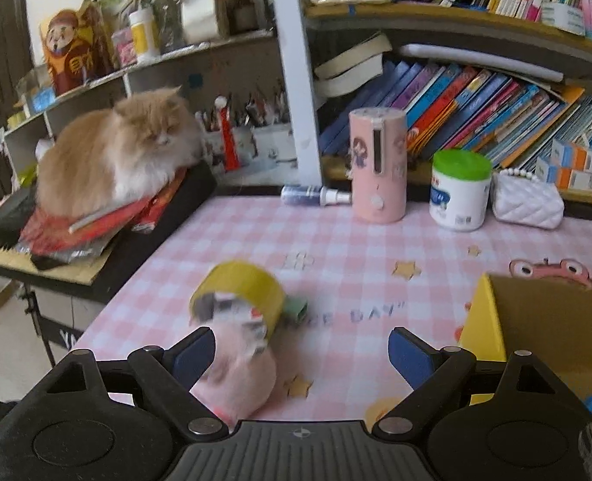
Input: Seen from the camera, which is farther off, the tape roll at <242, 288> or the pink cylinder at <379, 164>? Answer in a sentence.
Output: Between the tape roll at <242, 288> and the pink cylinder at <379, 164>, the object deeper in the scene is the pink cylinder.
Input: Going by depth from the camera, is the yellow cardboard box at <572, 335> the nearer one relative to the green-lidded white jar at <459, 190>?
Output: Yes
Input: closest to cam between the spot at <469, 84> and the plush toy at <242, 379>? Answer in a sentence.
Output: In the depth comparison of the spot at <469, 84> and the plush toy at <242, 379>, the closer one is the plush toy at <242, 379>.
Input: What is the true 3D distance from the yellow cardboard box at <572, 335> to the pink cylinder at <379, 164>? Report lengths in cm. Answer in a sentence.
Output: The estimated distance from the pink cylinder at <379, 164> to the yellow cardboard box at <572, 335> is 32.1 centimetres.
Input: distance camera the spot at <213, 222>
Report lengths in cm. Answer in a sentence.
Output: The spot at <213, 222> lies at roughly 55.2 centimetres from the camera.
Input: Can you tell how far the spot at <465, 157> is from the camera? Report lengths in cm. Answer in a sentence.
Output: The spot at <465, 157> appears at a camera distance of 42.7 centimetres.
